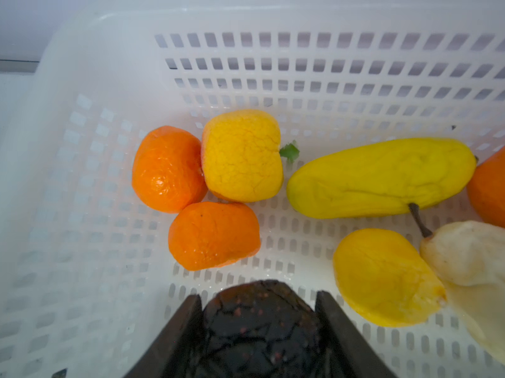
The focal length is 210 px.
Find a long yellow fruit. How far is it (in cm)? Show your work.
Location: (380, 178)
Edges: (287, 195), (476, 163)
Size in the image = √((476 − 287)² + (195 − 163)²) = 192 px
Actual size ≈ 12.0 cm
Depth = focal length × actual size ÷ size in the image = 210 × 12.0 ÷ 192 = 13.1 cm
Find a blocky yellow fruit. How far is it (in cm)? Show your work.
Location: (241, 155)
Edges: (201, 159), (279, 153)
Size in the image = √((279 − 201)² + (159 − 153)²) = 78 px
Actual size ≈ 5.0 cm
Depth = focal length × actual size ÷ size in the image = 210 × 5.0 ÷ 78 = 13.5 cm
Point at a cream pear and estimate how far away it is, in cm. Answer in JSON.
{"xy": [494, 278], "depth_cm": 10.3}
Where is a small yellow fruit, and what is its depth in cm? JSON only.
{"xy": [383, 278], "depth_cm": 11.4}
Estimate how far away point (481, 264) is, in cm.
10.7
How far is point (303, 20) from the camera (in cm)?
10.6
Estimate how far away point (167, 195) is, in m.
0.14
